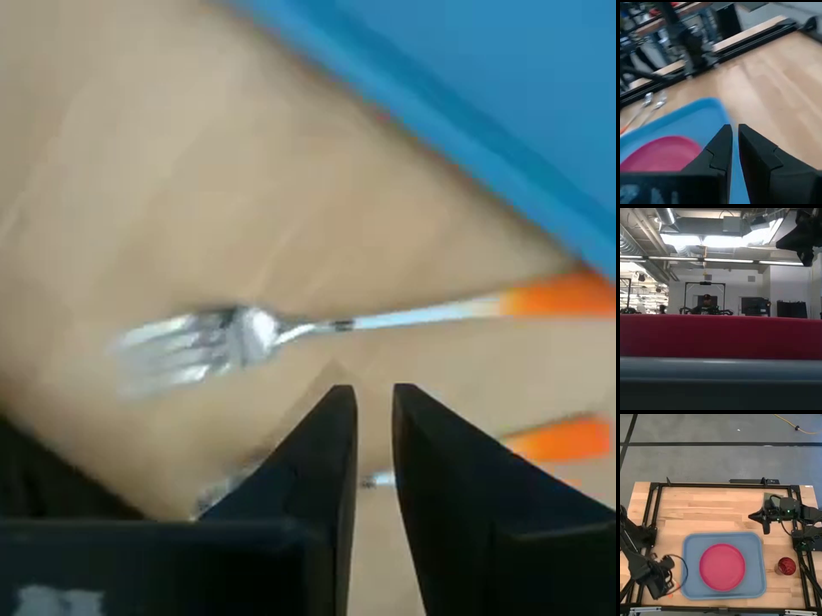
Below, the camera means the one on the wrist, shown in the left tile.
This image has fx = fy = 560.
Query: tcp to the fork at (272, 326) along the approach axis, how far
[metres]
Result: About 0.118 metres.
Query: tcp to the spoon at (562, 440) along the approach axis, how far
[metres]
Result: About 0.107 metres.
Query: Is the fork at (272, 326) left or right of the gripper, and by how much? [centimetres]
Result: I'd say 2.7 centimetres to the left.
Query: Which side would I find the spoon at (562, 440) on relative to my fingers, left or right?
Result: Right, that's it.
